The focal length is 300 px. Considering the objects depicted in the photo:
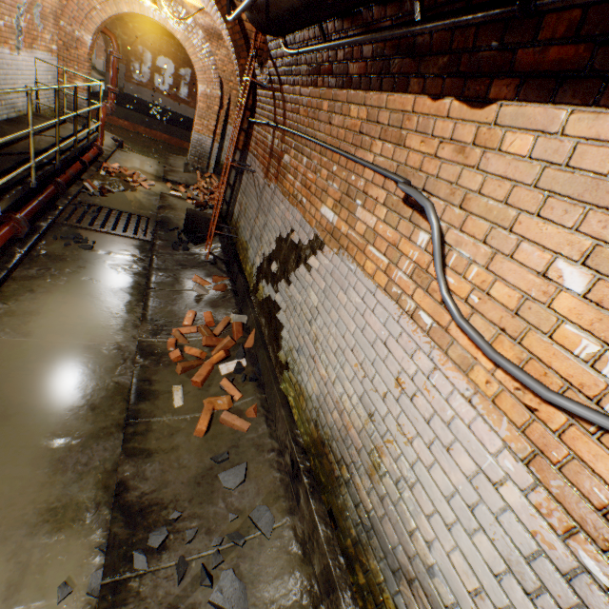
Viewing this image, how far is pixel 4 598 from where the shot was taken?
192 cm

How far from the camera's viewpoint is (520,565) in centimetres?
120

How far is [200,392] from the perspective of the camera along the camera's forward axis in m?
3.50

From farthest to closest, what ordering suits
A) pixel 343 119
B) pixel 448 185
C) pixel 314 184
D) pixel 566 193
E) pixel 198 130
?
1. pixel 198 130
2. pixel 314 184
3. pixel 343 119
4. pixel 448 185
5. pixel 566 193

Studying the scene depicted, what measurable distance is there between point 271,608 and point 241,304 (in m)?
3.55

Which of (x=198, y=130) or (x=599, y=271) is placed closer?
(x=599, y=271)

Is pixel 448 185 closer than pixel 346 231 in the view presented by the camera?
Yes

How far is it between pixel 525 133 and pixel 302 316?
7.46 feet

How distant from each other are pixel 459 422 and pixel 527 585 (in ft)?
1.98

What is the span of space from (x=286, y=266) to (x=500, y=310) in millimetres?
2582

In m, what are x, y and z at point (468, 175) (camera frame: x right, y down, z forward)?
(0.81, -0.64, 1.51)

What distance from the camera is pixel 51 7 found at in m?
7.54

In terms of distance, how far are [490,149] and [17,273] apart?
18.7 feet

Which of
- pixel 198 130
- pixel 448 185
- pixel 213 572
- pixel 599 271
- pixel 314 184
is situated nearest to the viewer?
pixel 599 271

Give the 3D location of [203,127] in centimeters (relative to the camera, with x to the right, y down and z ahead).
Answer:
(-365, -635, 1096)

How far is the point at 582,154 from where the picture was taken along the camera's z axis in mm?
1070

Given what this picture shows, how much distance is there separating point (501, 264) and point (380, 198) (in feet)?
3.46

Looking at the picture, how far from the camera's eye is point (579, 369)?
42.9 inches

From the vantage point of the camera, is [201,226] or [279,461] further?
[201,226]

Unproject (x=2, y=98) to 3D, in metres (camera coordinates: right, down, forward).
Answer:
(-6.25, -4.26, 6.30)

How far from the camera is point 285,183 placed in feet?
13.0

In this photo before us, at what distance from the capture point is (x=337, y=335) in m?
2.53

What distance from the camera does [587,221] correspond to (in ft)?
3.51
